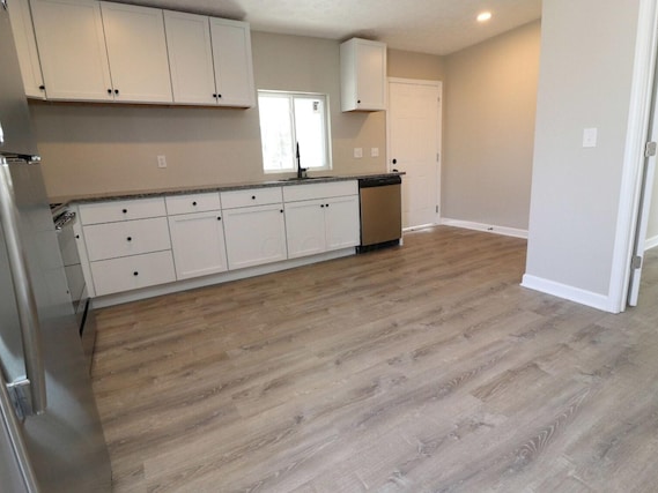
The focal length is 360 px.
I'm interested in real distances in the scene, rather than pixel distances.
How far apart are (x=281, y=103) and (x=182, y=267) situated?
2.15 metres

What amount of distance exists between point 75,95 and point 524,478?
12.0 ft

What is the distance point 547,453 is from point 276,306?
1.97 m

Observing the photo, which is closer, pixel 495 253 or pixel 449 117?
pixel 495 253

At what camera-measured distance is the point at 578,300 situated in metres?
2.63

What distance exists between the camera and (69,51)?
2.75m

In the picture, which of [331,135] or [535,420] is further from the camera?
[331,135]

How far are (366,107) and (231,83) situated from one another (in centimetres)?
159

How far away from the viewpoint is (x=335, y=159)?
4464 millimetres

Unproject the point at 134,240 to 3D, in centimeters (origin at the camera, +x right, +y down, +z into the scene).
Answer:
(-159, -5, 298)

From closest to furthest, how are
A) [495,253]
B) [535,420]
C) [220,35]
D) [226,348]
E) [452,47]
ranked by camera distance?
[535,420], [226,348], [220,35], [495,253], [452,47]

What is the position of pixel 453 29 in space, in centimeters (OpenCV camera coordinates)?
(142, -247, 409)

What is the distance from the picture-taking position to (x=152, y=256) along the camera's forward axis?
3.07 metres

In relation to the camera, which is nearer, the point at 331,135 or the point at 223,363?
the point at 223,363

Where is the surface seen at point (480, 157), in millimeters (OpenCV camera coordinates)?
(2077, -1220, 4930)

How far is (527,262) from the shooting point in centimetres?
295

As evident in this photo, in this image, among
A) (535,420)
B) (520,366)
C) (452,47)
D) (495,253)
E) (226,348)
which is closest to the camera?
(535,420)

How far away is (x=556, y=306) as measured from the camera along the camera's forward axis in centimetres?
258

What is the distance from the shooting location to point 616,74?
2243mm

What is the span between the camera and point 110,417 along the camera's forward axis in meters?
1.68

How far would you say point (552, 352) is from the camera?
200 cm

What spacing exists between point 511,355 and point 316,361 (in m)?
1.09

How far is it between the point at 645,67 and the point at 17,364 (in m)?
3.16
